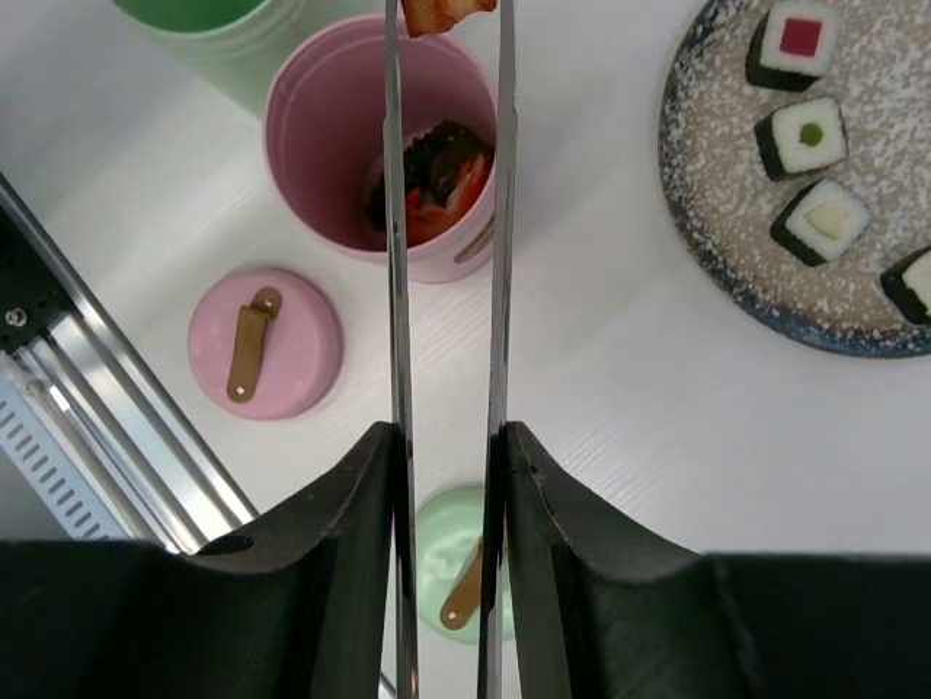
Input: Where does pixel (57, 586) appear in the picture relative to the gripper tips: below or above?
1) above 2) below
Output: 2
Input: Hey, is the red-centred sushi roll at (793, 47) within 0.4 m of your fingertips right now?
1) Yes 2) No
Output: 1
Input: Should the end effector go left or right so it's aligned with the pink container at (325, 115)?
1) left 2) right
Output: 1
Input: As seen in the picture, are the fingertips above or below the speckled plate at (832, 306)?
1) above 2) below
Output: 2
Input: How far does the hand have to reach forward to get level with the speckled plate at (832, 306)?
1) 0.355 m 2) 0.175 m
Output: 2
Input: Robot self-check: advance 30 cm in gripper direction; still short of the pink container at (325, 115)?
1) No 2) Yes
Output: 1
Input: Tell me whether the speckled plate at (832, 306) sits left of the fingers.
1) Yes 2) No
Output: 2
